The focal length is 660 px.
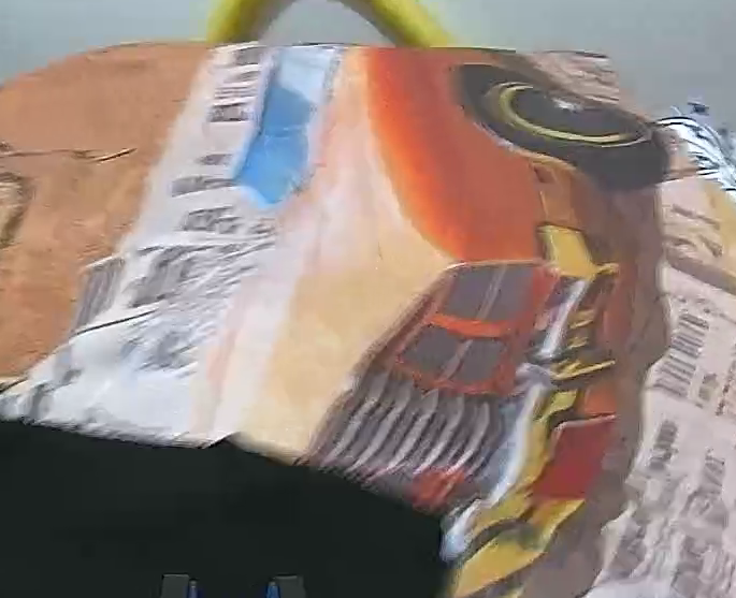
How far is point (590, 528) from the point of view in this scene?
18.1cm

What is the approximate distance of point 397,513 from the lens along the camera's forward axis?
0.175m

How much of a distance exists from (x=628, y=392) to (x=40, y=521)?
22.2cm

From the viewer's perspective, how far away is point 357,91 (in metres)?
0.463

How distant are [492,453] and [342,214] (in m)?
0.213

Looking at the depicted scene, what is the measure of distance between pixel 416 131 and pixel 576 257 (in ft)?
0.477

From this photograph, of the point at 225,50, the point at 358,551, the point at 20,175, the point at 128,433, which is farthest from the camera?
the point at 225,50

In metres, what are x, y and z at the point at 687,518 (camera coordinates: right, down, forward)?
(0.106, 0.062, 0.188)

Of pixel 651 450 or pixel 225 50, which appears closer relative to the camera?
pixel 651 450

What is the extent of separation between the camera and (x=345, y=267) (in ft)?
1.117

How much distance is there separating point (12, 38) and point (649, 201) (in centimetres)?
141.6

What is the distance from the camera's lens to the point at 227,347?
0.790 ft

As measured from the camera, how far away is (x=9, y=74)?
1.339 meters

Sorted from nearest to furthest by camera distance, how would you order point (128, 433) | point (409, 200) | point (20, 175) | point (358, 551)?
point (358, 551), point (128, 433), point (409, 200), point (20, 175)

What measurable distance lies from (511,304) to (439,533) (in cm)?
15.7

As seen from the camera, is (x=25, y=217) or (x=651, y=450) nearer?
(x=651, y=450)

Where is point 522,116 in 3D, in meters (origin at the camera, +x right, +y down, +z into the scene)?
(0.104, -0.121, 0.419)

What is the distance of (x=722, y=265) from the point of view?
318mm

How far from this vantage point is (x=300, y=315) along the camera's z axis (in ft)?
0.869

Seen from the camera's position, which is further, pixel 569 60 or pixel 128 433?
pixel 569 60

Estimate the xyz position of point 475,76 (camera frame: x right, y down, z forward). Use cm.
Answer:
(8.1, -15.9, 45.5)

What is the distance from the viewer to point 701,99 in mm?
1155

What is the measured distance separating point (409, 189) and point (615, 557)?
10.34 inches
